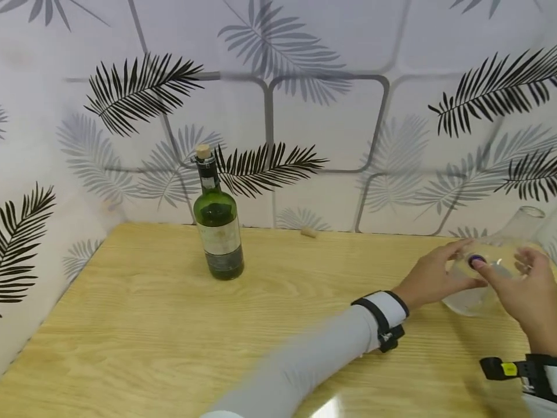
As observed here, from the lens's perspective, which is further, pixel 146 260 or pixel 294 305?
pixel 146 260

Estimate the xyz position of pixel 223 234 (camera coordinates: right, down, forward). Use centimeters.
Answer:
(-9.5, 4.8, 51.4)

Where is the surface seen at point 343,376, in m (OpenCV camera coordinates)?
(0.101, 0.289, 0.471)

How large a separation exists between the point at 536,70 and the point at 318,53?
321mm

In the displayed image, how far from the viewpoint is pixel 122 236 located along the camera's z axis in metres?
0.72

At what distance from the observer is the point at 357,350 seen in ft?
1.35

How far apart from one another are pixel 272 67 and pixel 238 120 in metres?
0.12

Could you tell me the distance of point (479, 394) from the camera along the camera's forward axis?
0.45 m

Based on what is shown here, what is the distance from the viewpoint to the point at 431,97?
1.587 feet

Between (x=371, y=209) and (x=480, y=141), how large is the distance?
0.24m

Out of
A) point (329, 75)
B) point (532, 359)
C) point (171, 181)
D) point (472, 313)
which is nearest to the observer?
point (532, 359)

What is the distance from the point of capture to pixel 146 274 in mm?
626

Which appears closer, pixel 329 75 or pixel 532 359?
pixel 532 359

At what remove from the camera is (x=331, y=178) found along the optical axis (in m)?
0.62

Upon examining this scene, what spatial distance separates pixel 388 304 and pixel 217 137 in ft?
1.41

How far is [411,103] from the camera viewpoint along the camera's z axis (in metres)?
0.49

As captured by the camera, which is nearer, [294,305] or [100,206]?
[294,305]

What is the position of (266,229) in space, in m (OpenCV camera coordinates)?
(-0.030, 0.055, 0.723)

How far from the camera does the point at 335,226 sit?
709mm

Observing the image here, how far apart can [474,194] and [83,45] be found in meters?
0.77

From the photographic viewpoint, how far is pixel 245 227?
737 millimetres

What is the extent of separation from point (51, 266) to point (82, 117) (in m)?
0.32

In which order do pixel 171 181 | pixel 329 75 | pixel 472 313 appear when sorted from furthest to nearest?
1. pixel 171 181
2. pixel 472 313
3. pixel 329 75
